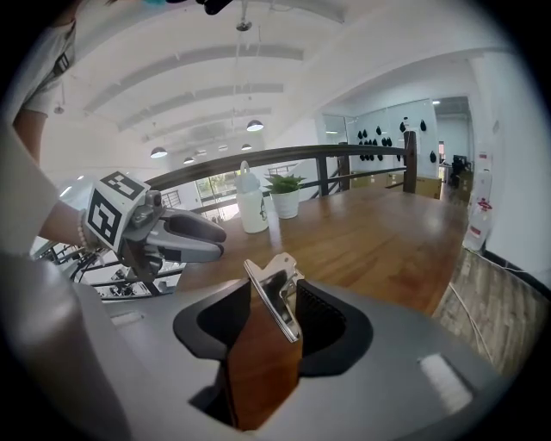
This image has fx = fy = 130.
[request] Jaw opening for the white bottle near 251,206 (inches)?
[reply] 2.9 inches.
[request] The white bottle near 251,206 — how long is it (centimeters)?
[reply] 21.1 centimeters.
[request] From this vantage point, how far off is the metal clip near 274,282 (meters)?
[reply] 0.188 meters.
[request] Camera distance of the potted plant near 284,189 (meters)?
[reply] 0.423 meters.
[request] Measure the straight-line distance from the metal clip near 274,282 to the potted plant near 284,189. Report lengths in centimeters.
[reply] 30.7 centimeters.
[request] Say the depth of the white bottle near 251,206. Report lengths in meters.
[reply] 0.374 meters.
